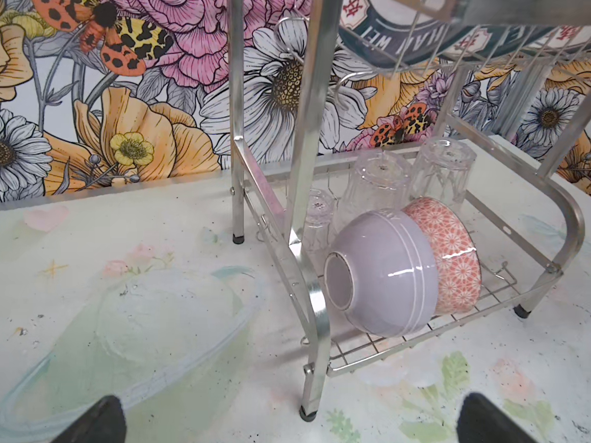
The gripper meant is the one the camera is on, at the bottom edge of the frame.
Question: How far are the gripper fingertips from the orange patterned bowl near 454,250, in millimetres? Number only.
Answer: 255

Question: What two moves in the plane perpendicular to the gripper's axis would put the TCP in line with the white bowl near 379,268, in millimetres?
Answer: right: 74 / down: 74

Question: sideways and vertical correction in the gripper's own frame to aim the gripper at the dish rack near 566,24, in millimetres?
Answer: right: 110 / up: 91

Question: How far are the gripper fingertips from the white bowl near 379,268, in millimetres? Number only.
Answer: 205

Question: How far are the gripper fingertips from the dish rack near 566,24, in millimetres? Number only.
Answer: 170

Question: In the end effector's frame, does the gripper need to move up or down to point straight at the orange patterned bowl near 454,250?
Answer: down

